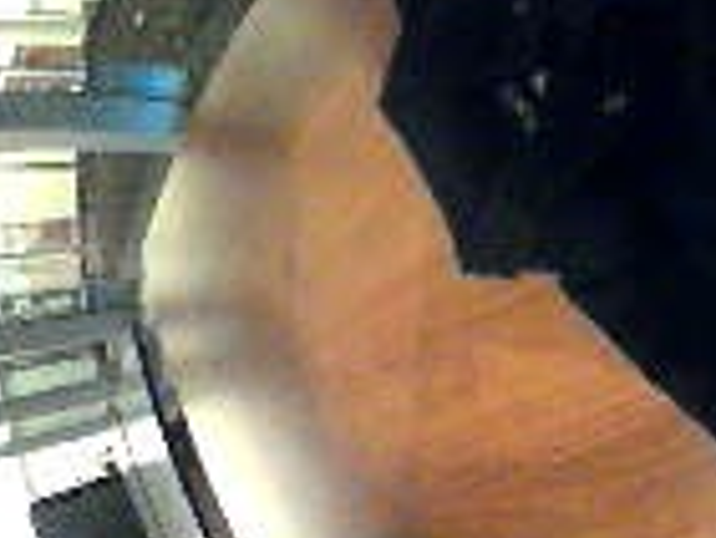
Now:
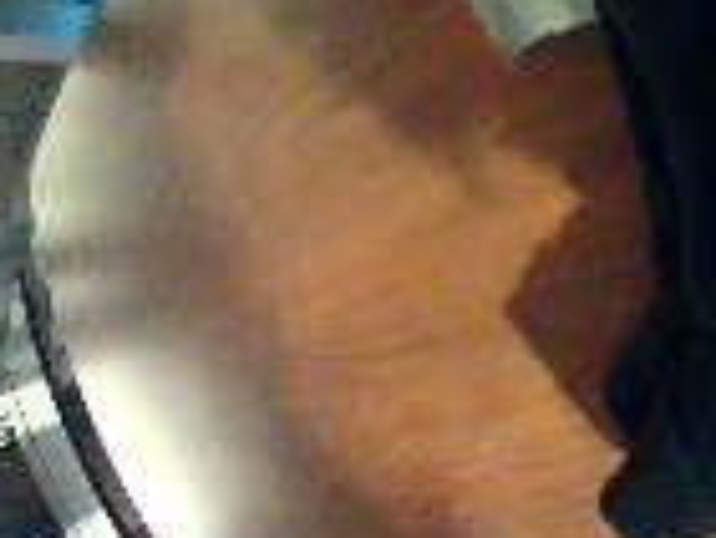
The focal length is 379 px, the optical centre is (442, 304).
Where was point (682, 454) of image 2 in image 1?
moved
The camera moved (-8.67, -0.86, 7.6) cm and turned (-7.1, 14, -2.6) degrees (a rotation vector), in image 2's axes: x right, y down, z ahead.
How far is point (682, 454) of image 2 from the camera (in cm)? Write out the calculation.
In image 1: it moved, so can't triangulate
Depth ≈ 7.7 cm
